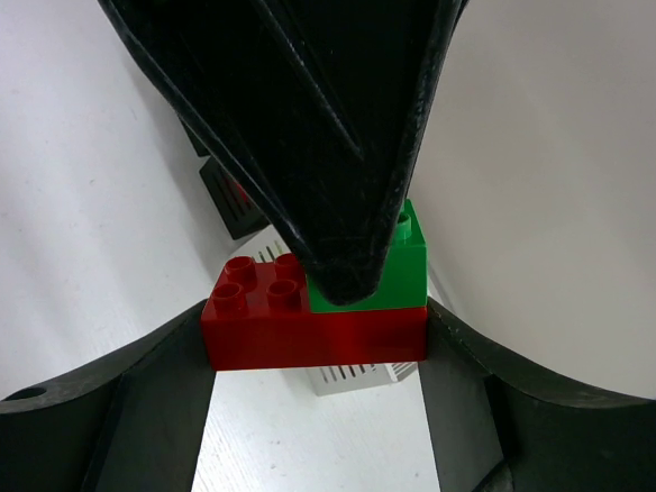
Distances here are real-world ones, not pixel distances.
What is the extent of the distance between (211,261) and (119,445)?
0.33 metres

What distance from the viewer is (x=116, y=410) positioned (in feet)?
0.25

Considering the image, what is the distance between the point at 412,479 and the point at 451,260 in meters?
0.27

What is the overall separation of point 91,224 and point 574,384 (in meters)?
0.36

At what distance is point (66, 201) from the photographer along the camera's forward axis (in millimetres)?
342

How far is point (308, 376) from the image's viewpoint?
41.2 centimetres

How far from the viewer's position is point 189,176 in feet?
1.36

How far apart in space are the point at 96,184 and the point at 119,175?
0.02 m

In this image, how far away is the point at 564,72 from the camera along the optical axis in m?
0.43

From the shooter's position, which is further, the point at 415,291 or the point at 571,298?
the point at 571,298

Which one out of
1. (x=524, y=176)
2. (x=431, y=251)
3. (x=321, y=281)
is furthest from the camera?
(x=431, y=251)

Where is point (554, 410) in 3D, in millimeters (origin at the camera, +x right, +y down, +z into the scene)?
(29, 21, 55)

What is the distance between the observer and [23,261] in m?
0.31

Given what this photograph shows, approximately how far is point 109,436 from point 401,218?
0.08m

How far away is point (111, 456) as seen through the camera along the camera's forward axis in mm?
75

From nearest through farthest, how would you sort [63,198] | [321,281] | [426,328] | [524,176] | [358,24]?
[358,24] → [321,281] → [426,328] → [63,198] → [524,176]

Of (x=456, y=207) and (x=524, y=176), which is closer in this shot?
(x=524, y=176)

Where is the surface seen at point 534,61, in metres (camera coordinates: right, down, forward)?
(0.208, -0.186, 0.443)

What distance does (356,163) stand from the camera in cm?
8.7

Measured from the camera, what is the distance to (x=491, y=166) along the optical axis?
1.671ft

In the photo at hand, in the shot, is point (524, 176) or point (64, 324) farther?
point (524, 176)

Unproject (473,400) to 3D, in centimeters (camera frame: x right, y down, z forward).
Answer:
(2.9, 3.0, 8.6)

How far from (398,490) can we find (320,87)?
0.44 metres
